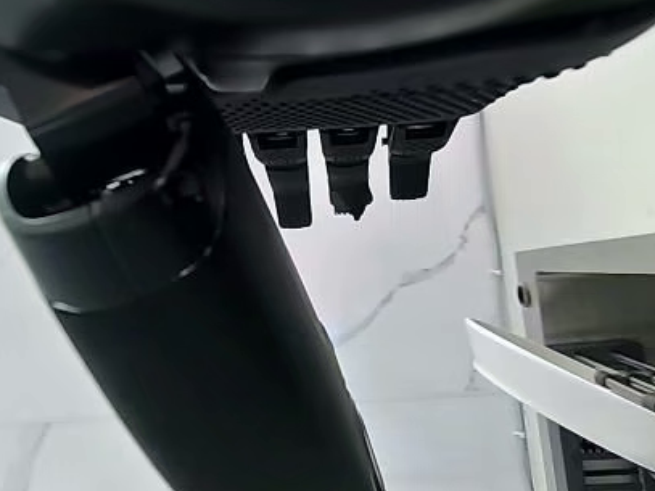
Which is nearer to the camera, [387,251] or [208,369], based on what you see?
[208,369]

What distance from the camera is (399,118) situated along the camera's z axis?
9.1 centimetres

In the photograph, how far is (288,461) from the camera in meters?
0.070

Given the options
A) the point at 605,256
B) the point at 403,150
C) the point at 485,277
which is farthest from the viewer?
the point at 485,277

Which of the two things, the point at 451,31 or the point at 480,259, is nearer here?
the point at 451,31

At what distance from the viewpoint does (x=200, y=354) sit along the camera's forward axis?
6.1 centimetres

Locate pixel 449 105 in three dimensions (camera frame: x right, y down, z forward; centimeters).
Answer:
(2.0, -2.3, 8.3)

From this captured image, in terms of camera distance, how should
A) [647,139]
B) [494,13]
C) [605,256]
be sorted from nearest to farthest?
[494,13], [647,139], [605,256]

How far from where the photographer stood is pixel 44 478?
62.6 centimetres

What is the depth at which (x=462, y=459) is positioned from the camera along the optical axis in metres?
0.581

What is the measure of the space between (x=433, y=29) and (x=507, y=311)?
0.562 metres

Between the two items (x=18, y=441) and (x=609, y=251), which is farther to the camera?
(x=18, y=441)

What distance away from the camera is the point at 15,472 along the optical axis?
630 mm

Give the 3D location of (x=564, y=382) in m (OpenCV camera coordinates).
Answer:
(0.122, 0.071, 0.266)

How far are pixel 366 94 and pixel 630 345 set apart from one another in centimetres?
42.6

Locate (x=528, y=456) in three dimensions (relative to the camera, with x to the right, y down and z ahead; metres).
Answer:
(0.224, 0.237, 0.570)

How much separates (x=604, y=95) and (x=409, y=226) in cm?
32.2

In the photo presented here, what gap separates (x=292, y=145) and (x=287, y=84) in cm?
7.9

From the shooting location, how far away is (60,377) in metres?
0.629

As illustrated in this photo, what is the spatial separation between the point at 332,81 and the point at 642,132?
0.240 m

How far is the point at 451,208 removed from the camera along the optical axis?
58.7cm

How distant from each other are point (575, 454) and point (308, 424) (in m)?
0.436

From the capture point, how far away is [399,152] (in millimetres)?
152
